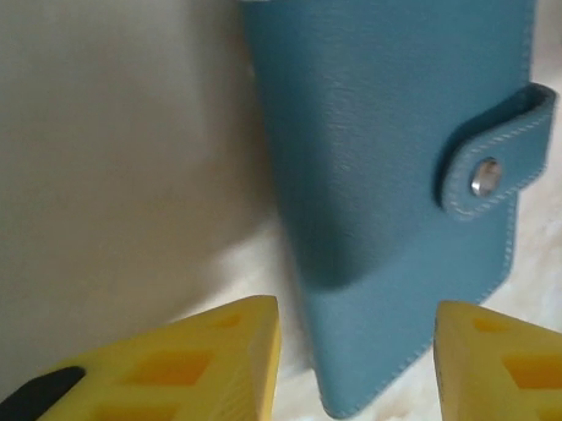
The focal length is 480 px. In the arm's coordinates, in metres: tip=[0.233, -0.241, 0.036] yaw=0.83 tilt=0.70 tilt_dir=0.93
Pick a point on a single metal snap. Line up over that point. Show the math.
Single metal snap: pixel (486, 176)
Spot straight below the gripper: (332, 299)
Offset right in the image ≈ 0.040 m
Offset up in the image ≈ 0.019 m
Image right, in the arm's axes = (cos(yaw), sin(yaw)) = (cos(0.83), sin(0.83)) = (0.675, 0.738)
Image up, in the arm's axes = (-sin(yaw), cos(yaw)) = (-0.738, 0.675)
Move = offset right · image right + offset up · image up = 0.040 · (0.675, 0.738) + 0.019 · (-0.738, 0.675) = (0.013, 0.042) m
Goal = tip + move = (0.233, -0.241) + (0.013, 0.042) = (0.246, -0.199) m
Length of the move = √(0.013² + 0.042²) = 0.044 m
Lined up before moving (within 0.02 m)? 0.044 ≥ 0.02, so no
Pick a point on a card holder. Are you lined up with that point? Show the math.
Card holder: pixel (393, 167)
Spot straight below the gripper: (332, 299)
Offset right in the image ≈ 0.015 m
Offset up in the image ≈ 0.027 m
Image right, in the arm's axes = (cos(yaw), sin(yaw)) = (cos(0.83), sin(0.83)) = (0.675, 0.738)
Image up, in the arm's axes = (-sin(yaw), cos(yaw)) = (-0.738, 0.675)
Move = offset right · image right + offset up · image up = 0.015 · (0.675, 0.738) + 0.027 · (-0.738, 0.675) = (-0.010, 0.029) m
Goal = tip + move = (0.233, -0.241) + (-0.010, 0.029) = (0.223, -0.212) m
Length of the move = √((-0.010)² + 0.029²) = 0.031 m
Lined up (within 0.02 m)? 0.031 ≥ 0.02, so no
